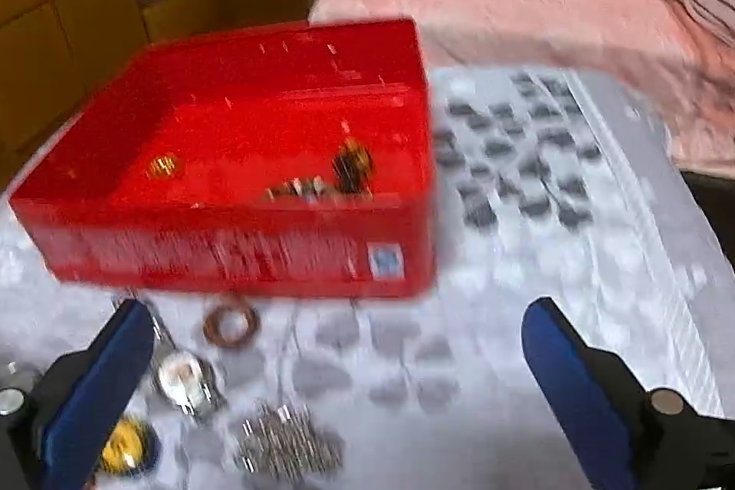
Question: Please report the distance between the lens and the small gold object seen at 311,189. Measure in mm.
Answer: 297 millimetres

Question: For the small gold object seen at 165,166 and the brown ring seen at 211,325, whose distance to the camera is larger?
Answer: The small gold object

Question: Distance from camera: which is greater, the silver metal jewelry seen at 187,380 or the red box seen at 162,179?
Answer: The red box

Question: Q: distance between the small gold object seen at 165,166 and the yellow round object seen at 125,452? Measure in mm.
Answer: 224 millimetres

